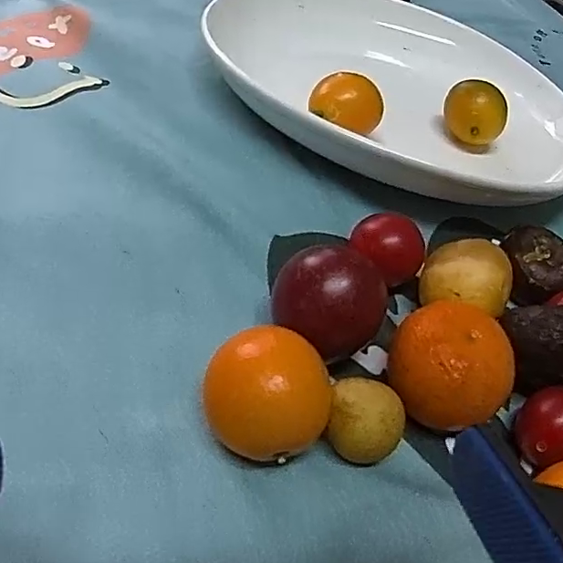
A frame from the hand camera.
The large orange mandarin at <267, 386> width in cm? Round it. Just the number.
4
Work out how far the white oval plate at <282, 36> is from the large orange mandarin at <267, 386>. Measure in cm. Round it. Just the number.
29
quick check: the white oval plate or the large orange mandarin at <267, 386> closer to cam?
large orange mandarin
